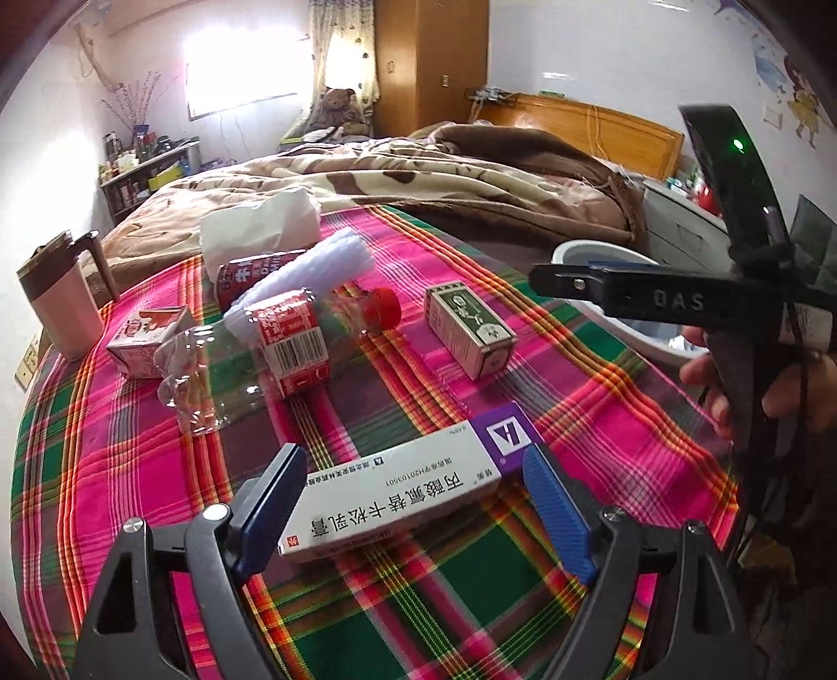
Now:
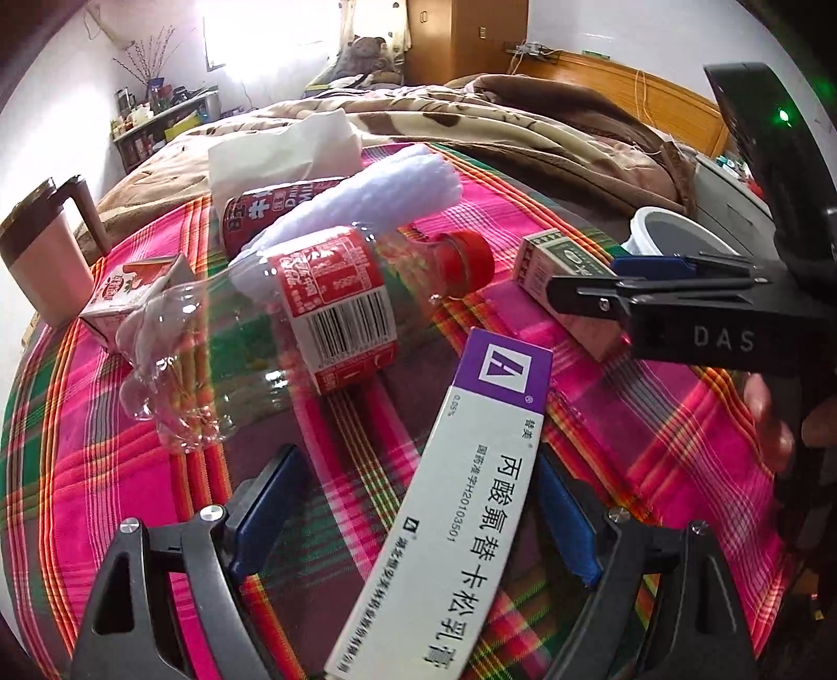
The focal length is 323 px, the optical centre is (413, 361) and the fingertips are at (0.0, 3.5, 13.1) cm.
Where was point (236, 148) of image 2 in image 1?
[221, 221]
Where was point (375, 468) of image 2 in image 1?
[322, 450]
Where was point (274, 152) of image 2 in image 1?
[251, 225]
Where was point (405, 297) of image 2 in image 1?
[334, 334]
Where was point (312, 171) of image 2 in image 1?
[281, 241]
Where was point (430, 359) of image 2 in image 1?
[357, 376]
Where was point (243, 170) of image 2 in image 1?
[228, 241]
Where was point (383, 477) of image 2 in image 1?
[327, 453]
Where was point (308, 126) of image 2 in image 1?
[277, 203]
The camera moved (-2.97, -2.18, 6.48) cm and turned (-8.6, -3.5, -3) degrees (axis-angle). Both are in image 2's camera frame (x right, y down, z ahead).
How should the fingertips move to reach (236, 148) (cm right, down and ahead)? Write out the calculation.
Match in image 1: (221, 221)
Lens distortion: too large to triangulate
Depth by eye: about 19.6 cm
Right of the camera: about -14.8 cm
Down from the camera: about -17.8 cm
From the fingertips = (right, down, depth) - fingertips = (-14.8, -17.8, 19.6) - (0.0, 3.5, 13.1) = (-14.8, -21.3, 6.5) cm
Between the fingers? no
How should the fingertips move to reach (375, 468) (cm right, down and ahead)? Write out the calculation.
Match in image 1: (322, 450)
Lens distortion: small
Corrected for the turn = (322, 450) rotated by (8.6, 3.5, 3) degrees = (342, 394)
Disparity in y = 394 - 468 = -74 px
Pixels from centre = 394 - 361 = 33 px
Depth = (focal length * move down - pixels from centre * move ahead) / disparity = (323 * (-2.18) - 33 * 6.48) / (-74) = (-704.14 - 213.84) / (-74) = -917.98 / (-74) = 12.4 cm
Right of the camera: about -1.5 cm
Down from the camera: about 4.3 cm
From the fingertips = (right, down, depth) - fingertips = (-1.5, 4.3, 12.4) - (0.0, 3.5, 13.1) = (-1.5, 0.8, -0.7) cm
Between the fingers? yes
